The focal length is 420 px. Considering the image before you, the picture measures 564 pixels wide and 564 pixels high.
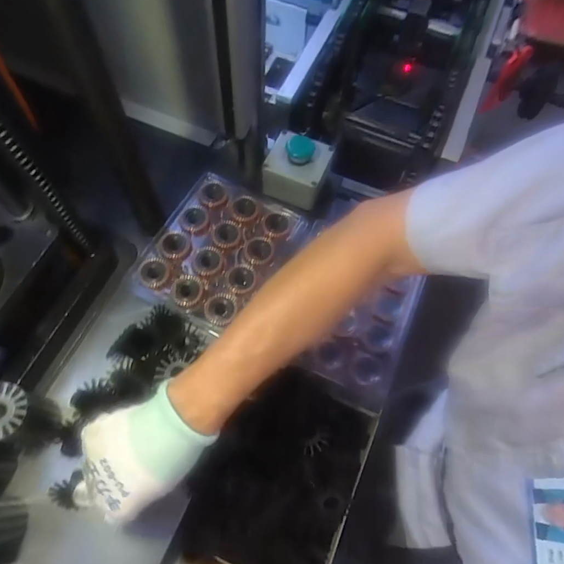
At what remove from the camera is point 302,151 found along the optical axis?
1.825ft

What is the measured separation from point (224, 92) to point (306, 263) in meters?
0.263

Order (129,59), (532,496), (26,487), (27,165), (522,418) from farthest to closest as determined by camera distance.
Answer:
(129,59)
(26,487)
(27,165)
(522,418)
(532,496)

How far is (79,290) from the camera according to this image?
511 mm

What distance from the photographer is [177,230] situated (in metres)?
0.537

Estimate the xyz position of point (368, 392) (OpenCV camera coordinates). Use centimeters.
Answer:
(10.6, 13.5, 51.9)

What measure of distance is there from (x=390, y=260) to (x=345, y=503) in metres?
0.301

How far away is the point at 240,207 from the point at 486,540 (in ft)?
1.371

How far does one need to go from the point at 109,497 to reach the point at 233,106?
1.397 feet

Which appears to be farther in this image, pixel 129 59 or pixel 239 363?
pixel 129 59

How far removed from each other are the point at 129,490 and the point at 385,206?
0.308 meters

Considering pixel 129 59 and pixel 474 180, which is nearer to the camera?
pixel 474 180

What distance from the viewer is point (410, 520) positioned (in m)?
0.474

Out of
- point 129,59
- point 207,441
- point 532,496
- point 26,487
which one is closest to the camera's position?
point 532,496

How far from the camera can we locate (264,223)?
0.533m

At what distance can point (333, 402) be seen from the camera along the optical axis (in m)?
0.509

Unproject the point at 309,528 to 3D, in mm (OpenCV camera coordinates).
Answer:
(30, 271, 466)

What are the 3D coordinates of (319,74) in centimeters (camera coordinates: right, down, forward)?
(5.8, -32.4, 66.7)

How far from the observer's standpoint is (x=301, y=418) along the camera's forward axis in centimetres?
48.5

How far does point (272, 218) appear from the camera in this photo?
1.751 feet

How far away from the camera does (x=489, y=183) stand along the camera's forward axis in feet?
0.922

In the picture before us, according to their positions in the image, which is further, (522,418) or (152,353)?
(152,353)

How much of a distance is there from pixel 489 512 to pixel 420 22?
86.8 centimetres
